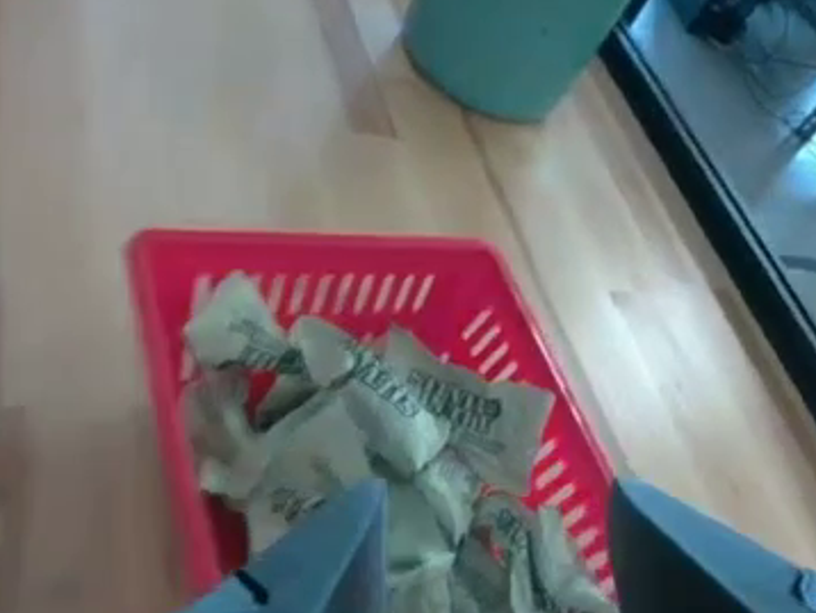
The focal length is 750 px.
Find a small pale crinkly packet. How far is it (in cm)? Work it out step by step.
Pixel: (406, 434)
Edges: (297, 322), (428, 458)
Span in the image = sqrt((428 - 297)**2 + (458 - 322)**2) = 189 px
True span ~ 5.3 cm
Depth = focal length * true span / span in the image = 750 * 5.3 / 189 = 21.0 cm
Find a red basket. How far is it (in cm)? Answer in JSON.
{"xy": [427, 283], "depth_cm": 23.4}
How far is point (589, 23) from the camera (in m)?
0.358
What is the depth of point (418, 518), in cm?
19.1
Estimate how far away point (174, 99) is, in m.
0.298
